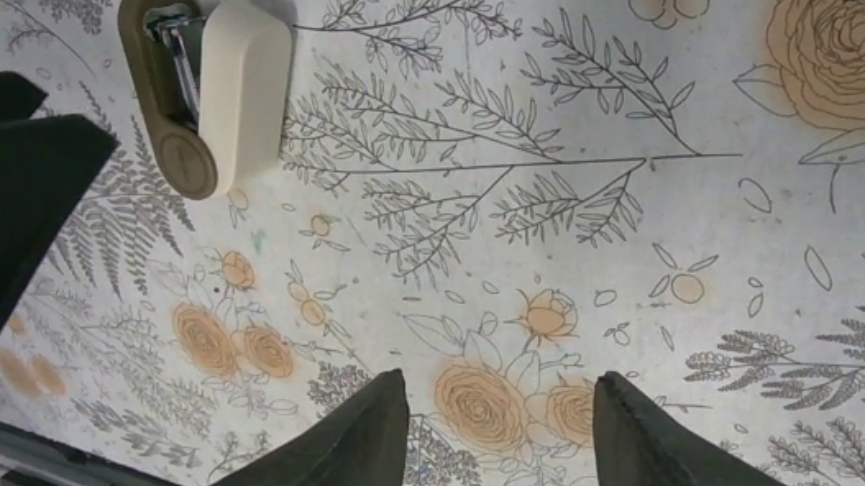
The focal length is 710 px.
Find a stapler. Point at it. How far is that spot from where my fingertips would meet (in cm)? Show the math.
Where the fingertips would meet: at (498, 386), depth ≈ 14.9 cm
Stapler: at (207, 59), depth ≈ 20.9 cm
Ahead = object depth − fingertip depth = 20.9 − 14.9 = 6.0 cm
Right of the fingertips ≈ -8.7 cm
Down from the fingertips ≈ -8.9 cm
Total distance = √(ahead² + right² + down²) = √(6.0² + (-8.7)² + (-8.9)²) = 13.8 cm
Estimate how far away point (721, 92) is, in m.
0.170
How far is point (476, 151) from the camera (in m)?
0.211
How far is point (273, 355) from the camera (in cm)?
31.0
